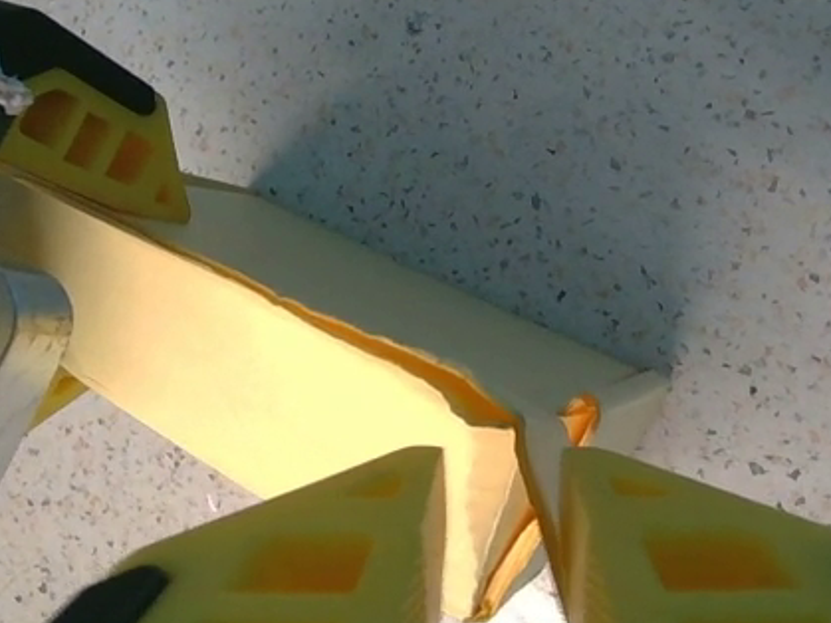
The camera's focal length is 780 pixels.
**Question:** Is the pale yellow paper box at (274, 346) leftward or rightward of the gripper? Reply in plain English.
**Answer:** The answer is left.

**Question:** If the gripper moves 4 inches in the direction it points, is it still short of the pale yellow paper box, or not?
**Answer:** No

